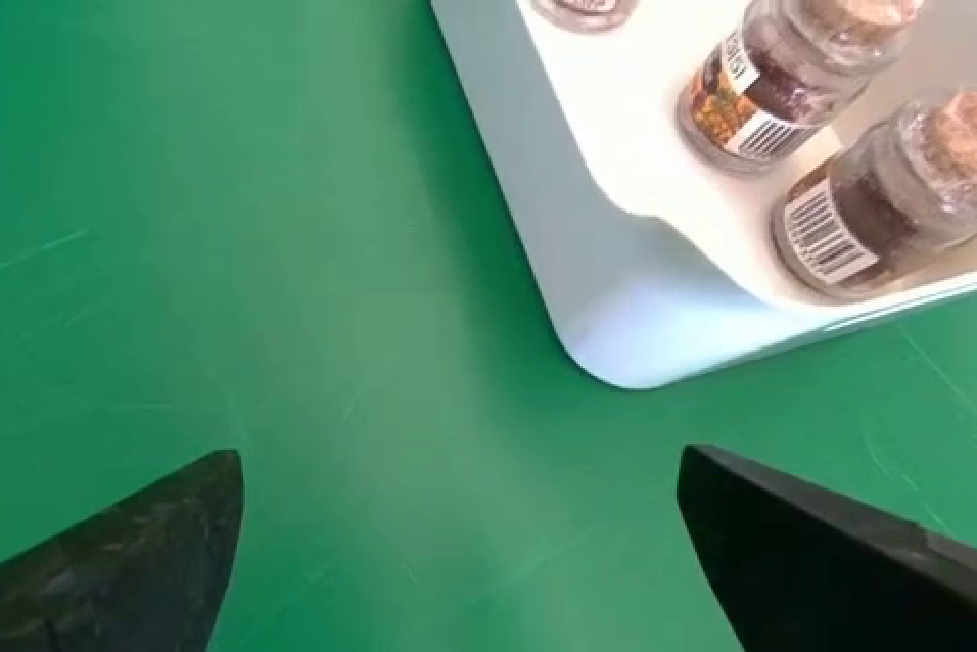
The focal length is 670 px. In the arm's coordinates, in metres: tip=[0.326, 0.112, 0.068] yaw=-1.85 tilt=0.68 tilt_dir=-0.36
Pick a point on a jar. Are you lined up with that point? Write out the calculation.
Jar: at (935, 176)
Spot straight below the gripper: (419, 521)
Gap right in the picture ≈ 0.122 m
Gap up in the picture ≈ 0.080 m
Picture right, in the arm's axes = (cos(yaw), sin(yaw)) = (cos(-1.85), sin(-1.85)) = (-0.276, -0.961)
Picture up, in the arm's axes = (-sin(yaw), cos(yaw)) = (0.961, -0.276)
Move = gap right × picture right + gap up × picture up = 0.122 × (-0.276, -0.961) + 0.080 × (0.961, -0.276) = (0.043, -0.139) m
Target = tip + move = (0.326, 0.112) + (0.043, -0.139) = (0.369, -0.027) m
Length of the move = √(0.043² + (-0.139)²) = 0.145 m
Lined up (within 0.02 m)? 0.145 ≥ 0.02, so no
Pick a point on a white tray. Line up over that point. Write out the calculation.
White tray: at (675, 299)
Spot straight below the gripper: (419, 521)
Gap right in the picture ≈ 0.048 m
Gap up in the picture ≈ 0.041 m
Picture right, in the arm's axes = (cos(yaw), sin(yaw)) = (cos(-1.85), sin(-1.85)) = (-0.276, -0.961)
Picture up, in the arm's axes = (-sin(yaw), cos(yaw)) = (0.961, -0.276)
Move = gap right × picture right + gap up × picture up = 0.048 × (-0.276, -0.961) + 0.041 × (0.961, -0.276) = (0.026, -0.057) m
Target = tip + move = (0.326, 0.112) + (0.026, -0.057) = (0.352, 0.055) m
Length of the move = √(0.026² + (-0.057)²) = 0.063 m
Lined up to begin with (within 0.02 m)? 0.063 ≥ 0.02, so no
